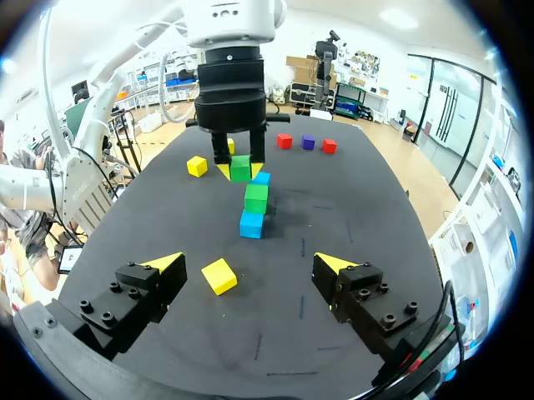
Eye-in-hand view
If rows were numbered upward starting from the bottom edge, which of the yellow cube at (221, 278) or the purple cube at (309, 141) would be in a lower-numbered row? Answer: the yellow cube
If the yellow cube at (221, 278) is tapped gently on its right side as the camera sees it, so it shifts a bit, are the purple cube at (309, 141) and the yellow cube at (221, 278) closer together or further apart afterwards? Answer: further apart
If depth keying removed only the more distant of the yellow cube at (221, 278) and the purple cube at (309, 141), would the purple cube at (309, 141) disappear from the picture? Answer: yes
If the purple cube at (309, 141) were moved to exactly where the yellow cube at (221, 278) is, would it look bigger in the photo? Answer: yes
